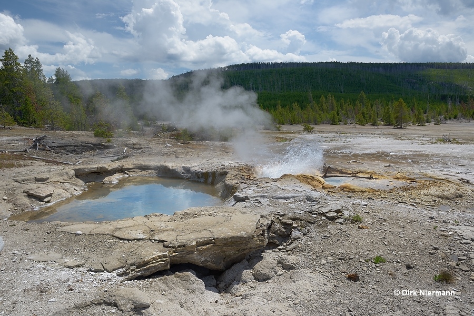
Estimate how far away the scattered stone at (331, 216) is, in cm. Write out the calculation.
Edges: (325, 216), (338, 216)
Real size ≈ 31.2 cm
Size in pixels = 338 - 325 = 13 px
Focal length ≈ 300 px
Depth = focal length × real size / size in pixels = 300 × 31.2 / 13 = 720.0 cm
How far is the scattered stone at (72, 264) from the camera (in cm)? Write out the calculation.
Edges: (64, 266), (83, 261)
Real size ≈ 31.7 cm
Size in pixels = √((83 - 64)² + (266 - 261)²) = 20 px
Depth = focal length × real size / size in pixels = 300 × 31.7 / 20 = 475.5 cm
